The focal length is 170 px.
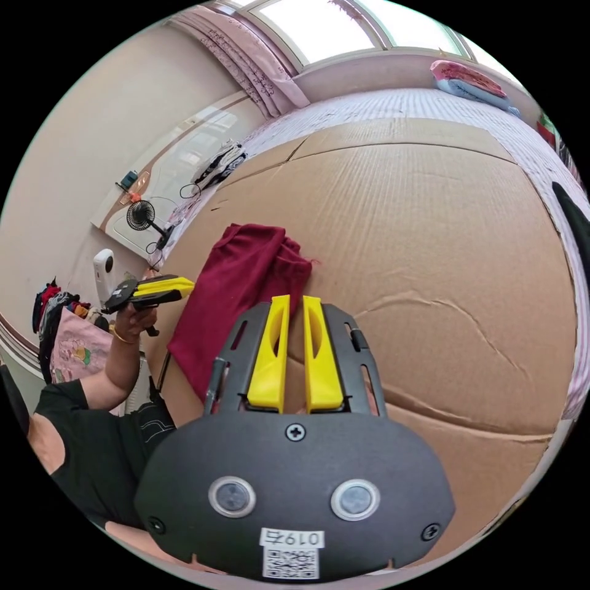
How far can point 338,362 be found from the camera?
0.240 ft

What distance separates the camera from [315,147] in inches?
16.44

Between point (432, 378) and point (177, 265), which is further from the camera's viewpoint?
point (177, 265)

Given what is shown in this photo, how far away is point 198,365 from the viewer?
0.789 feet

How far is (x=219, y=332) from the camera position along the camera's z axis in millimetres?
236

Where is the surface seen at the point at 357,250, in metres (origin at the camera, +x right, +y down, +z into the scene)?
(0.078, -0.062, 0.204)

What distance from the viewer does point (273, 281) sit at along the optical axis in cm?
22.2

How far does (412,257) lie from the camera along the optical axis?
0.541 feet

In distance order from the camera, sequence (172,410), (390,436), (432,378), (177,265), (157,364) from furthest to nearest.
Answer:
(177,265) > (157,364) > (172,410) > (432,378) > (390,436)

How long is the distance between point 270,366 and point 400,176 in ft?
1.11

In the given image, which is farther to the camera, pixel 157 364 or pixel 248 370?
pixel 157 364

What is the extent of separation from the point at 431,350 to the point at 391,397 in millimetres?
56

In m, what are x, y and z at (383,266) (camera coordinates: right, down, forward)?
(0.100, -0.038, 0.179)

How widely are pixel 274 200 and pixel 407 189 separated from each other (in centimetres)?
28.5

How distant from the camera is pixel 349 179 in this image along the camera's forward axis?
27.3 centimetres

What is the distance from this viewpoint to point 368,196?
0.763 feet

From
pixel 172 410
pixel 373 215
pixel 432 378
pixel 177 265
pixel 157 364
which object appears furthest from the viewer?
pixel 177 265

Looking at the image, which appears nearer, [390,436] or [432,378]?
[390,436]

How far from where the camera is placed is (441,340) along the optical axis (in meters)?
0.12

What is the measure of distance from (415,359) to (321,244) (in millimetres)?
186

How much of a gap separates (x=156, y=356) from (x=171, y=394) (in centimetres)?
15.0

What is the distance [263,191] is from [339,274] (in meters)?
0.38

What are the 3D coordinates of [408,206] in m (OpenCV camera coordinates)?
(0.158, -0.130, 0.190)
